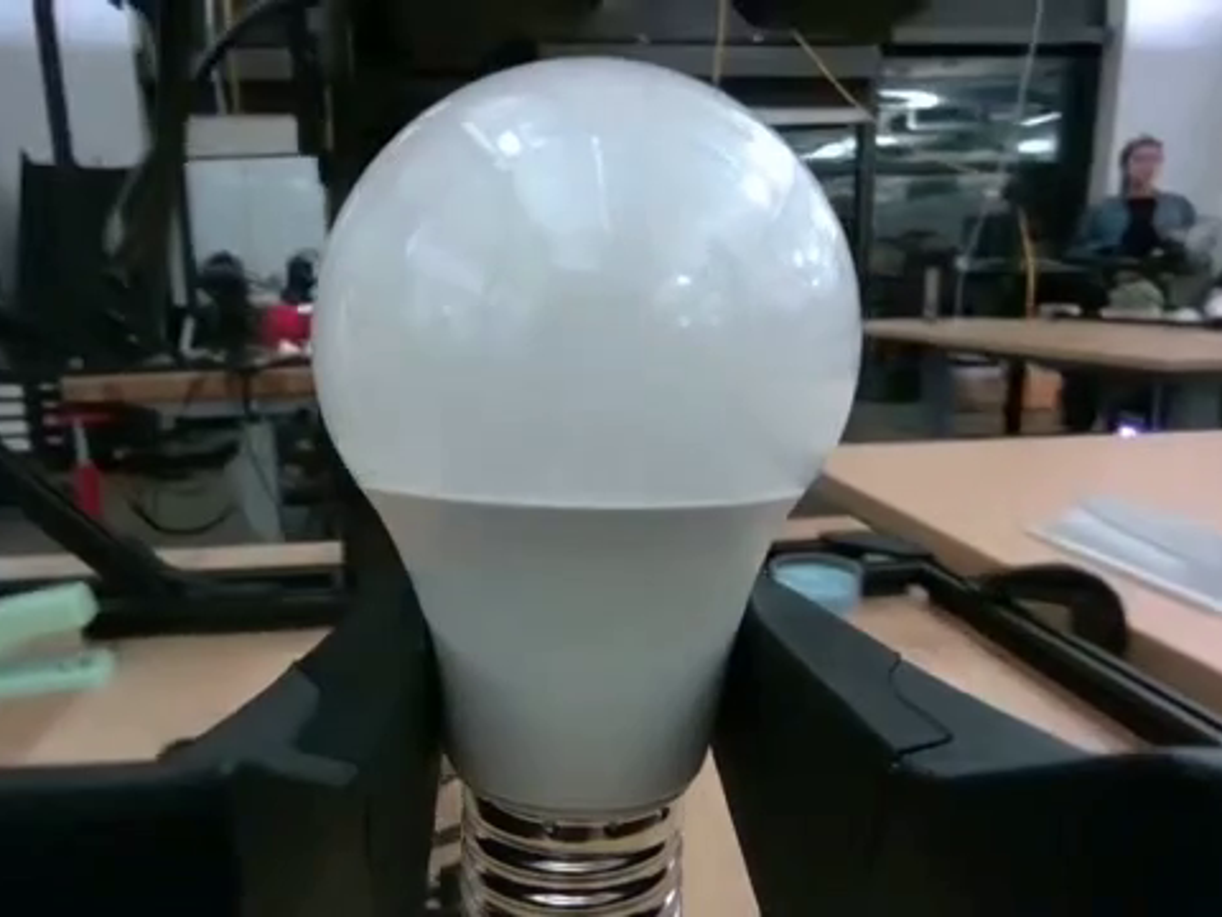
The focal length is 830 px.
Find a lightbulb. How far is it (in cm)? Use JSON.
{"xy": [586, 317], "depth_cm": 6.6}
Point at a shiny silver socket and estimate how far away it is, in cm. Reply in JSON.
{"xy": [548, 867], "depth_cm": 8.9}
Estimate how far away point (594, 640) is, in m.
0.08
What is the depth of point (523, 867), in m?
0.09
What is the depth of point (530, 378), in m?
0.07
